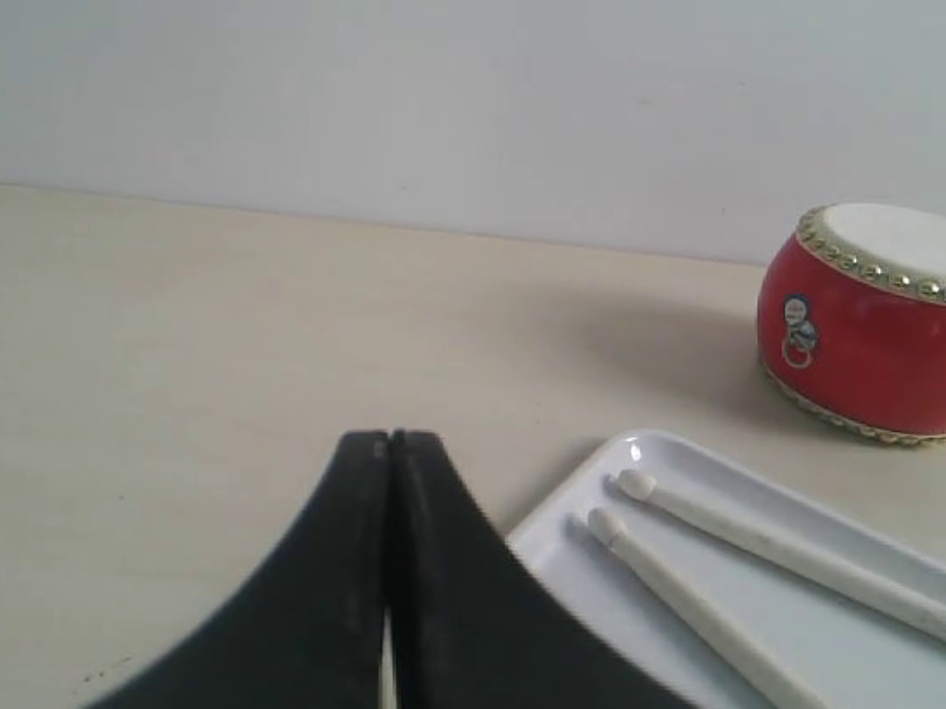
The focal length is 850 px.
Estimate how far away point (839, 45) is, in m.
0.610
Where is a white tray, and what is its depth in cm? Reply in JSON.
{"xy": [832, 644], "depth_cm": 35.9}
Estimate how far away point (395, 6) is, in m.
0.620
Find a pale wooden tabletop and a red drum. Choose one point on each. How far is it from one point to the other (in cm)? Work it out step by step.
Pale wooden tabletop: at (187, 339), depth ≈ 52.7 cm
Red drum: at (860, 322), depth ≈ 46.1 cm
Gap in the image plane ≈ 37.8 cm
Depth gap = 52.7 − 46.1 = 6.6 cm
Distance = √(gap in the image plane² + depth gap²) = √(37.8² + 6.6²) = 38.4 cm
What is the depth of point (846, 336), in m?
0.466
